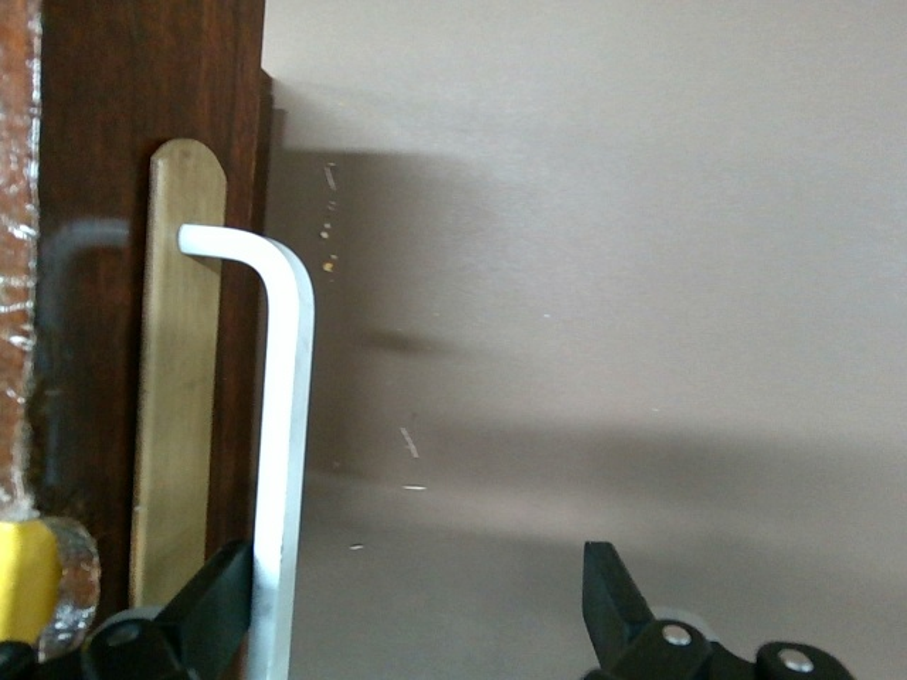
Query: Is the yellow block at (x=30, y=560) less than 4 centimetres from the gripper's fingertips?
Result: No.
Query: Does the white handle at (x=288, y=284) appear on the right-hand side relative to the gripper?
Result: No.
